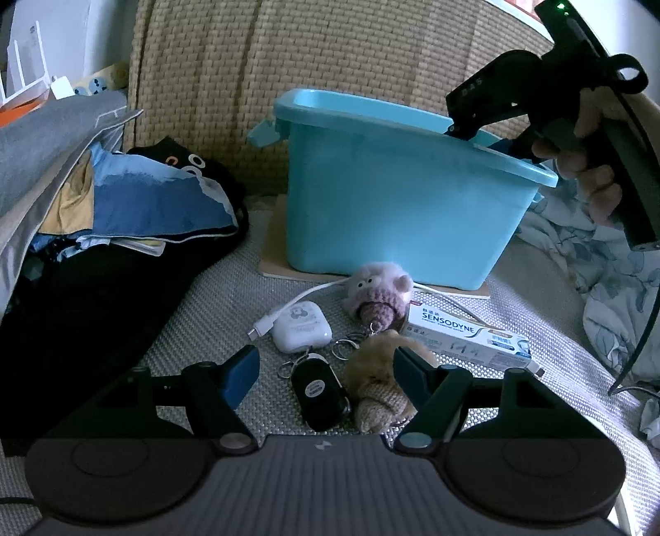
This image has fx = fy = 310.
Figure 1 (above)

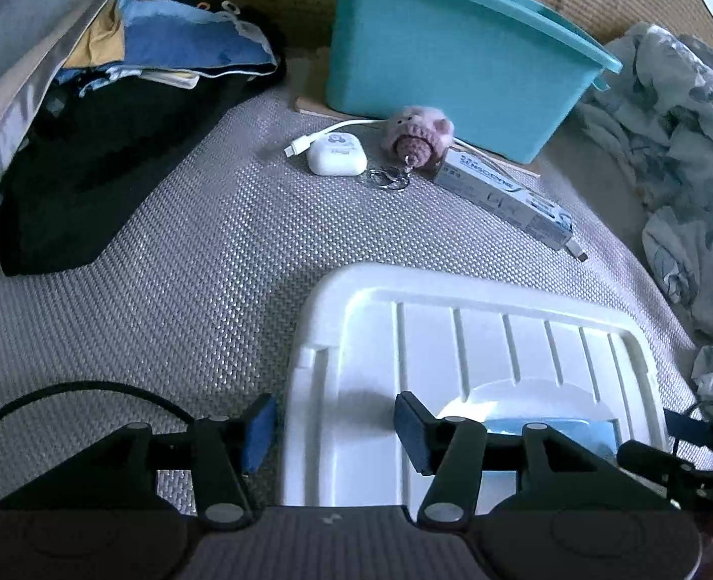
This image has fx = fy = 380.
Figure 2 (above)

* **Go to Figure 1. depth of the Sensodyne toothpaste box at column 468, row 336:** 9 inches.
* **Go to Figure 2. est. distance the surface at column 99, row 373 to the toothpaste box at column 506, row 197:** 12 inches.
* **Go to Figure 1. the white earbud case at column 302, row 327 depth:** 9 inches.
